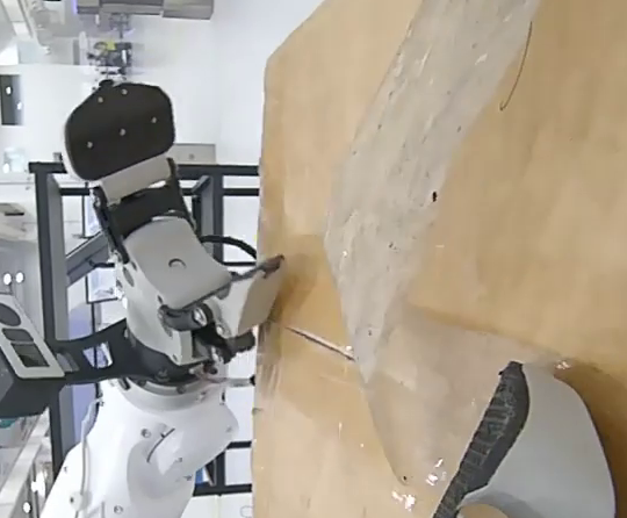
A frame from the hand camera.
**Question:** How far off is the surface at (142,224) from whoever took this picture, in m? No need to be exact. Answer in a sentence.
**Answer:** From the lens, the surface at (142,224) is about 0.29 m away.

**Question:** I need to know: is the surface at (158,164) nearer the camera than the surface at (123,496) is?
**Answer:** yes

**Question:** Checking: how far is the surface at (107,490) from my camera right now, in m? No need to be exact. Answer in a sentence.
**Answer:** From where the picture was taken, the surface at (107,490) is about 0.35 m away.

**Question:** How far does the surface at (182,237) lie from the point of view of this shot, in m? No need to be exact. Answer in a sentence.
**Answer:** The photo places the surface at (182,237) at a depth of 0.30 m.

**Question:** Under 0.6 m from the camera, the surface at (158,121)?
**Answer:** yes

